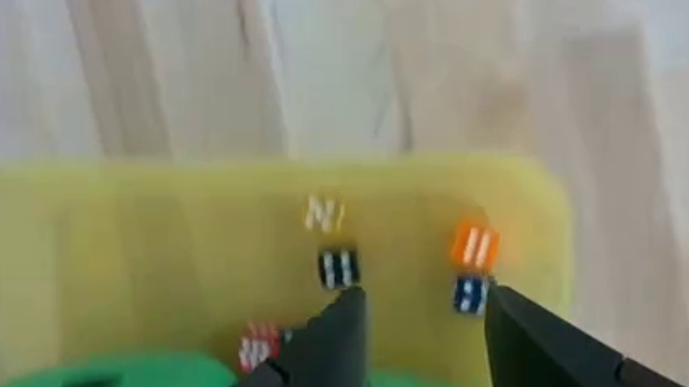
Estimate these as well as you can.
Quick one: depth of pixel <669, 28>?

Pixel <669, 28> sits about 7.7 inches away.

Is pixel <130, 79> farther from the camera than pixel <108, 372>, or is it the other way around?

Pixel <130, 79>, it's more distant.

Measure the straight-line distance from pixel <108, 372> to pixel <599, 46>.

Estimated: 8.1 inches.

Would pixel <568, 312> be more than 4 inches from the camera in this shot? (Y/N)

Y

